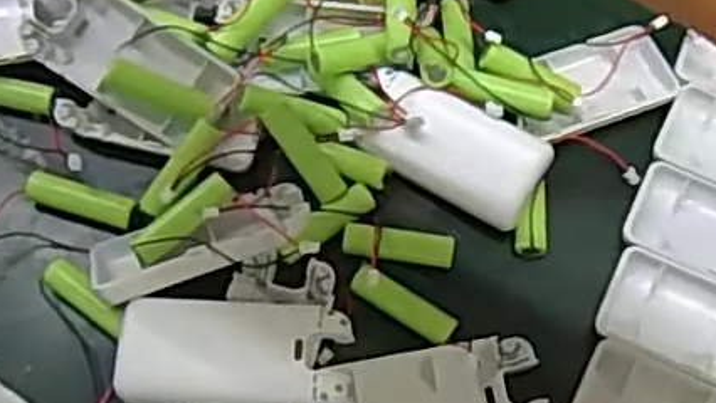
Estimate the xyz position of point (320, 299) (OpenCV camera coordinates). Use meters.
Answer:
(-0.016, 0.043, 0.437)

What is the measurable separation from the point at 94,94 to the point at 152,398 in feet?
0.48

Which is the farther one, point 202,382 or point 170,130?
point 170,130

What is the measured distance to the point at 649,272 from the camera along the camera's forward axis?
0.44m

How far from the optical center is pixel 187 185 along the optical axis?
1.490 ft

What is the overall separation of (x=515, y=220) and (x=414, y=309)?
6.1 centimetres

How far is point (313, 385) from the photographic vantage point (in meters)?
0.41

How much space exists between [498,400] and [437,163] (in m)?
0.11

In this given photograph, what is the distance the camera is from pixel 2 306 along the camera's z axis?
0.46 meters

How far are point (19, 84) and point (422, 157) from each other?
0.635 ft

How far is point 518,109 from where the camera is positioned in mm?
462

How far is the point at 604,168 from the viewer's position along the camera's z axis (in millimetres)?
475

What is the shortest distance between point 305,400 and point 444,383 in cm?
6.2

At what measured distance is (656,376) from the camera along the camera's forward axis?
0.43 m

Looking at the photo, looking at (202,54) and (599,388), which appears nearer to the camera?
(599,388)

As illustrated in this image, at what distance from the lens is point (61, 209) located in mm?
465

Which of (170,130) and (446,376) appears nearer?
(446,376)

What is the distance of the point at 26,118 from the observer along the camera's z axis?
486 millimetres

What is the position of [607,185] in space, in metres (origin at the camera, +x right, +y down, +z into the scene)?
(0.119, -0.008, 0.472)

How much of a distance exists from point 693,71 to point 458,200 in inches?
5.58

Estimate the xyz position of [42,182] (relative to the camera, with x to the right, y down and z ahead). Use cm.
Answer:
(-14.2, -0.9, 46.3)
